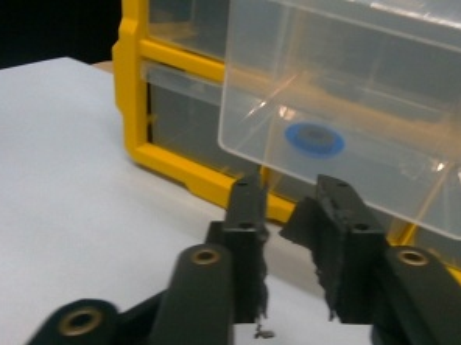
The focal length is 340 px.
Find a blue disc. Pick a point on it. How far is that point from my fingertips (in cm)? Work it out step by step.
Where the fingertips would meet: at (281, 205), depth ≈ 11.2 cm
Blue disc: at (312, 137), depth ≈ 14.2 cm
Ahead = object depth - fingertip depth = 14.2 - 11.2 = 3.0 cm
Right of the fingertips ≈ 1.5 cm
Down from the fingertips ≈ -2.7 cm
Distance = √(ahead² + right² + down²) = √(3.0² + 1.5² + (-2.7)²) = 4.3 cm
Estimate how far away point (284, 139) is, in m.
0.146
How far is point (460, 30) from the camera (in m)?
0.093
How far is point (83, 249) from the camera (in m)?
0.238
